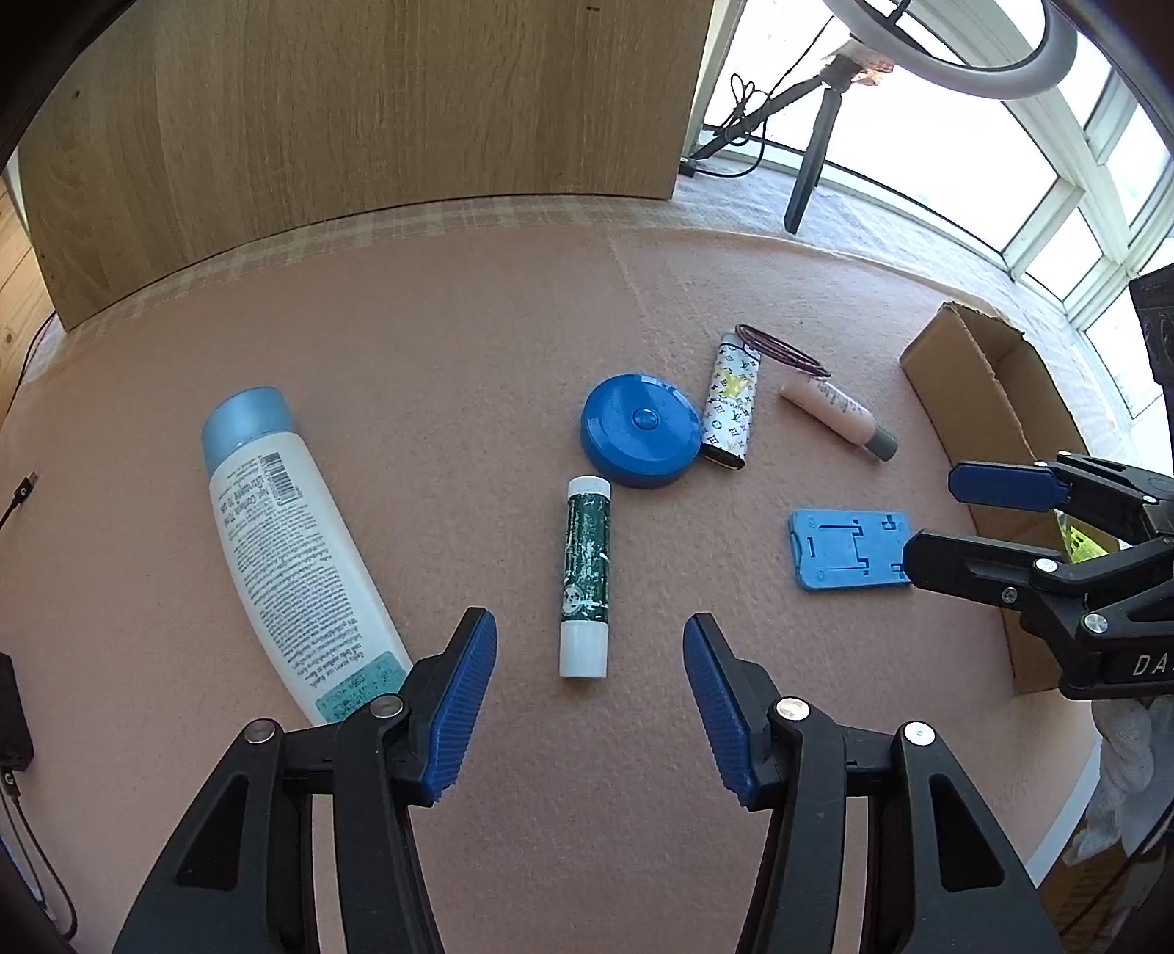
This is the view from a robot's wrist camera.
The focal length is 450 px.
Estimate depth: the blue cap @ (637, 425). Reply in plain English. The blue cap @ (637, 425) sits about 178mm away.
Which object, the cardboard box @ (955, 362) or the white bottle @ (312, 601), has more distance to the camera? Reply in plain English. The cardboard box is deeper.
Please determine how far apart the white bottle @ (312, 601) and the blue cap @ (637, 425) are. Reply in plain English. Around 135mm, point to point.
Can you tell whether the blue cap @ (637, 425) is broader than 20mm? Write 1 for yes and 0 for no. 1
